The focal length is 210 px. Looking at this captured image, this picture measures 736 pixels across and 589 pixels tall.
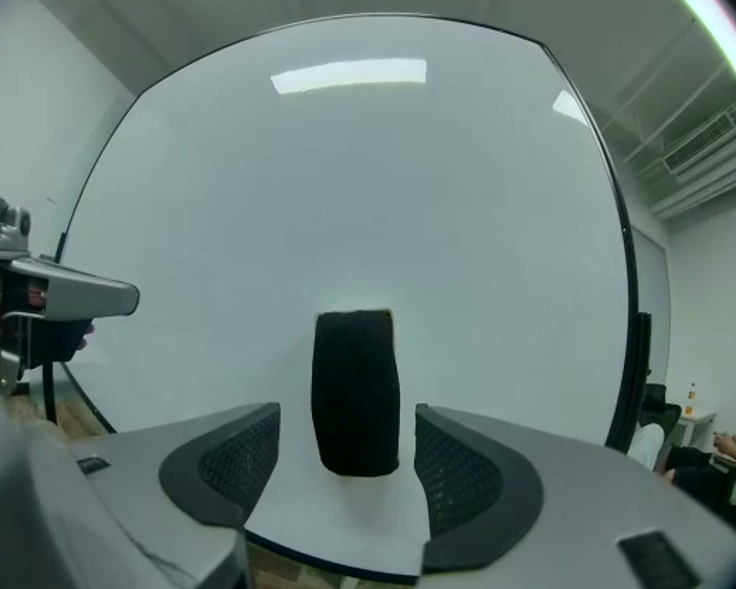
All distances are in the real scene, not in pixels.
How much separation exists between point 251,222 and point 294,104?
0.177m

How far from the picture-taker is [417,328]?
0.533 ft

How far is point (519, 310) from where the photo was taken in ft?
0.523

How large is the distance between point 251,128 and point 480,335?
1.122ft

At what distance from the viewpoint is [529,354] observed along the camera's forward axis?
0.153 m

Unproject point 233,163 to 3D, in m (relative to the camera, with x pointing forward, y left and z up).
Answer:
(0.202, 0.156, 0.157)

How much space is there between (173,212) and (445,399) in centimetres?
36.0

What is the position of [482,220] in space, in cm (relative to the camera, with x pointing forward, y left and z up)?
(17.3, -10.1, 6.4)

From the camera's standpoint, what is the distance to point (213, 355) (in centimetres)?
16.8

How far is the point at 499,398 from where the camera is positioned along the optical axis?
15.0 centimetres

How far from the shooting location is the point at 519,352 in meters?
0.154

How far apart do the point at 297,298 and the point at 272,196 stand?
0.356 ft

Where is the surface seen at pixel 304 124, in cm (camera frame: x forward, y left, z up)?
(20.4, 7.0, 19.8)

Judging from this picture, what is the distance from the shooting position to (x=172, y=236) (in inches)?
7.61

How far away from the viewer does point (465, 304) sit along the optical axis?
6.42 inches

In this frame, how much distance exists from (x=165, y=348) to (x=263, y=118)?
1.002 feet

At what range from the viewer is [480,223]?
0.173 m

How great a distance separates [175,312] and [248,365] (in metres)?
0.112
